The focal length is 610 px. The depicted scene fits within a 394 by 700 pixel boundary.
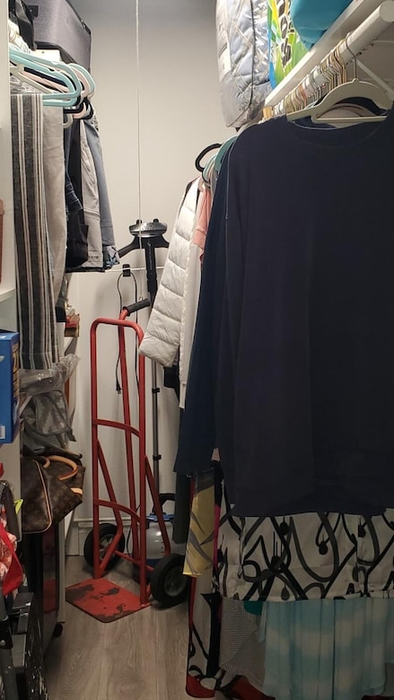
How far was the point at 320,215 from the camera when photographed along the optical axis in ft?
3.82

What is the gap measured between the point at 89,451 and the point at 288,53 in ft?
6.87

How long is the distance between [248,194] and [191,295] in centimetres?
60

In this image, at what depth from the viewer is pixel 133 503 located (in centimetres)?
286

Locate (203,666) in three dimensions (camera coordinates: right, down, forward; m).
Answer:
(0.01, 0.79, 1.56)

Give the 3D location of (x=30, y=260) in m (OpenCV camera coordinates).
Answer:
(-0.43, -0.23, 1.56)

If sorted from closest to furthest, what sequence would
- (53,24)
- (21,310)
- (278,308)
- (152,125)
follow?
1. (278,308)
2. (21,310)
3. (53,24)
4. (152,125)

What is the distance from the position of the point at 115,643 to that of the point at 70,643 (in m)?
0.17

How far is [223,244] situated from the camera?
1.27m

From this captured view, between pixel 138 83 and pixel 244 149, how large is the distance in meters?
1.94

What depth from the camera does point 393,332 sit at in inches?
46.5

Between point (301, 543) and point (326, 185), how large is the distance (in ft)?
2.38

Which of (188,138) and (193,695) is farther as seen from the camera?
(188,138)

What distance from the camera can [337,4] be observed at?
123 centimetres

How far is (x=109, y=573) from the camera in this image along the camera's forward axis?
2883 millimetres

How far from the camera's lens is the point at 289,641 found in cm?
130

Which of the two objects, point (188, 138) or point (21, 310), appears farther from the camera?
point (188, 138)

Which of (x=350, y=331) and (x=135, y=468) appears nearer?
(x=350, y=331)

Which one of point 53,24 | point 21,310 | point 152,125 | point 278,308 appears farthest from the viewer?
point 152,125

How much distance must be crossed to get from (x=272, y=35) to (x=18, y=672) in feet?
5.78

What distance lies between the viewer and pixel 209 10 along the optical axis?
2.84m

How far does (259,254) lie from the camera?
1155mm

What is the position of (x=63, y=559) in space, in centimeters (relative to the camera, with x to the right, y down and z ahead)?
(-51, 79, 233)
